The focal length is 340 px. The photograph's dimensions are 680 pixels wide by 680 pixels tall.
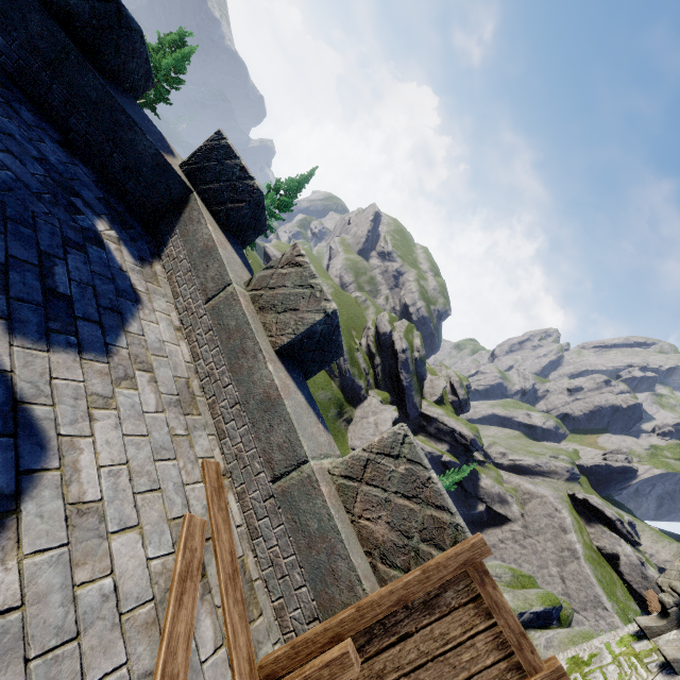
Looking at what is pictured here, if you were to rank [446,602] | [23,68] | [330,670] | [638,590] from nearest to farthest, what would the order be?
[330,670]
[446,602]
[23,68]
[638,590]

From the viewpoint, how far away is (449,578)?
280cm

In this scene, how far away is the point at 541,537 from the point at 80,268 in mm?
66657

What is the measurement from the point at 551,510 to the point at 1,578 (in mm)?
68052

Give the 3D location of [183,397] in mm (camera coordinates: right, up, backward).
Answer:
(-1930, -713, -4188)

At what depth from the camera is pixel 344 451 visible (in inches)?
1951

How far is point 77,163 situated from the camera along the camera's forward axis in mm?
5242

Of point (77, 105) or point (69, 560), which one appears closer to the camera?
point (69, 560)

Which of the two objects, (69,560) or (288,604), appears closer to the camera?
(69,560)

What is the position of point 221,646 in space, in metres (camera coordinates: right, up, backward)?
(-0.99, -2.56, -2.84)

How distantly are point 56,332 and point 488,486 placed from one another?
67.0 m

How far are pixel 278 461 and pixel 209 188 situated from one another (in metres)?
4.67

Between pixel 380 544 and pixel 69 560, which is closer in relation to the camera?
pixel 69 560

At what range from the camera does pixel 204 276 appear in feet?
16.7

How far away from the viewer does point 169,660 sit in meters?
2.40

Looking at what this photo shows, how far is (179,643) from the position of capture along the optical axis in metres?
2.51

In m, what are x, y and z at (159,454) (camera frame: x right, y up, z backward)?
(-1.80, -1.14, -3.40)

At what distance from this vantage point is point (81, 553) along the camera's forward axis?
2381mm

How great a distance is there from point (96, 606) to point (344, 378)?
53.1 meters

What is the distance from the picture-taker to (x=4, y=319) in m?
2.87

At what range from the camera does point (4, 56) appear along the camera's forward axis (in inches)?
195

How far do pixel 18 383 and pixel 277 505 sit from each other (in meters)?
2.57

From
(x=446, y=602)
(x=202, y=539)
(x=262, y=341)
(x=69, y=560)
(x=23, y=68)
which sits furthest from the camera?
(x=23, y=68)
